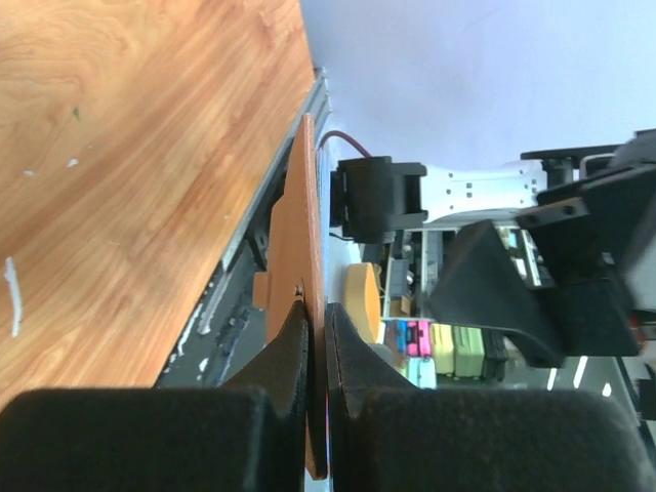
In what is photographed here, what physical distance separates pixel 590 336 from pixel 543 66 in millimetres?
541

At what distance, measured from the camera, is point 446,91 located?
709 millimetres

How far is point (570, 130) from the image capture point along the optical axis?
711 mm

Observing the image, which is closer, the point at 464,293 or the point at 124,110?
the point at 464,293

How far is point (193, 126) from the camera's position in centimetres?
32.9

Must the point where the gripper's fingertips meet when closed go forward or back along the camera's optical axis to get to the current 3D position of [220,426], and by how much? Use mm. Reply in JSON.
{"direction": "back", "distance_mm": 117}

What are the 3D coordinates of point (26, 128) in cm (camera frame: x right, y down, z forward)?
(-13.4, -5.2, 19.3)

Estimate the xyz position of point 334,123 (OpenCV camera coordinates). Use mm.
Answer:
(11, -214, 777)

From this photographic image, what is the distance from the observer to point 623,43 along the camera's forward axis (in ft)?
2.02

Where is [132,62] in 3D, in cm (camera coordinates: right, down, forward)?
(-11.7, -11.0, 26.4)

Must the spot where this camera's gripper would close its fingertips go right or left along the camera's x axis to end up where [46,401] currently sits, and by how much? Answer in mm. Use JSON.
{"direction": "left", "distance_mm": 20}

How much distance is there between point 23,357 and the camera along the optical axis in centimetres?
18.9

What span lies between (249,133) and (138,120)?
0.17 meters

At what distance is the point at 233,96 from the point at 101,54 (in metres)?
0.16

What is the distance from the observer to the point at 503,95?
0.69m

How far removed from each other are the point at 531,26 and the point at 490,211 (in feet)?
1.03

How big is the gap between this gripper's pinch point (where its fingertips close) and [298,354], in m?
0.06

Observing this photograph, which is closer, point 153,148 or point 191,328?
point 153,148

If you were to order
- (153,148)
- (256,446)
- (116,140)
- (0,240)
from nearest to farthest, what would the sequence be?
(256,446)
(0,240)
(116,140)
(153,148)

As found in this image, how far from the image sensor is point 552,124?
0.71 meters

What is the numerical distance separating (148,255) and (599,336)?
0.27 meters

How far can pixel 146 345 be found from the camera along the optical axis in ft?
0.89

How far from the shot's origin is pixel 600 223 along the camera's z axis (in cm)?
22.2

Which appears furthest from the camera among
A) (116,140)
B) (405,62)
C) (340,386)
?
(405,62)

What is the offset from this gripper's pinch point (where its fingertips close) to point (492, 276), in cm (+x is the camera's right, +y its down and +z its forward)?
(8.6, -0.5, 7.7)

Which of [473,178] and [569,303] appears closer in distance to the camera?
[569,303]

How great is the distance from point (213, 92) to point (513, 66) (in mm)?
499
